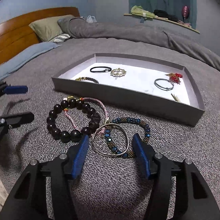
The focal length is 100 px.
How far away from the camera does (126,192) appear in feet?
0.261

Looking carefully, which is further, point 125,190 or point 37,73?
point 37,73

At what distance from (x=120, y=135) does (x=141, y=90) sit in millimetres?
109

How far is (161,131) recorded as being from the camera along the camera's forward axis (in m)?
0.128

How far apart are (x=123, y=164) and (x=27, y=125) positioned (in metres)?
0.164

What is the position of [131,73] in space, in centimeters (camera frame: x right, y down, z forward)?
(5.6, -9.4, 25.3)

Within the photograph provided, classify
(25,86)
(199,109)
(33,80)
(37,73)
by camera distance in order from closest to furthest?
(199,109) < (25,86) < (33,80) < (37,73)

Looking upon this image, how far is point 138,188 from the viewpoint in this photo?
0.080m

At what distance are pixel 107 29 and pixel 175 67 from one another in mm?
739

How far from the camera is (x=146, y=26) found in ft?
2.725

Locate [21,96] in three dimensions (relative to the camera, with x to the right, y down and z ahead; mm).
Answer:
(-238, -38, 202)

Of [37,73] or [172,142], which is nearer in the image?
[172,142]

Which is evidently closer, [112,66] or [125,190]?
[125,190]

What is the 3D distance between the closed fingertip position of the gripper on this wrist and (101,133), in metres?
0.015

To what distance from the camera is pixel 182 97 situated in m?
0.175

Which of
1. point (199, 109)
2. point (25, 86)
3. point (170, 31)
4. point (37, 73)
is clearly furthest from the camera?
point (170, 31)

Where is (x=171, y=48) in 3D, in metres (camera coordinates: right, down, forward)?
(0.406, -0.410, 0.512)

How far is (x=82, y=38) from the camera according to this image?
777 millimetres

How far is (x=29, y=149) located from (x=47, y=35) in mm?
1199

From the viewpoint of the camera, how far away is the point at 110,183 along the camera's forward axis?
0.086m

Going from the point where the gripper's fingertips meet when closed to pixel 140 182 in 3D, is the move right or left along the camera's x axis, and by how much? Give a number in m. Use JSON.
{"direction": "right", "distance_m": 0.031}

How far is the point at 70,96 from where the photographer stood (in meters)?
0.185

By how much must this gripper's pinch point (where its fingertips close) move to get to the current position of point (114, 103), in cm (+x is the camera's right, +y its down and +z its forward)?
(0.6, -4.8, 3.6)

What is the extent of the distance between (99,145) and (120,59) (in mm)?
268

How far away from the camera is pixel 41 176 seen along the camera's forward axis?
5.3 centimetres

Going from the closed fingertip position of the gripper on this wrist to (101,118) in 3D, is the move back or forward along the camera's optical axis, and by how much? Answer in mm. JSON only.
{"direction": "forward", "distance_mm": 23}

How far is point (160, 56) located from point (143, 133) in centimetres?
41.0
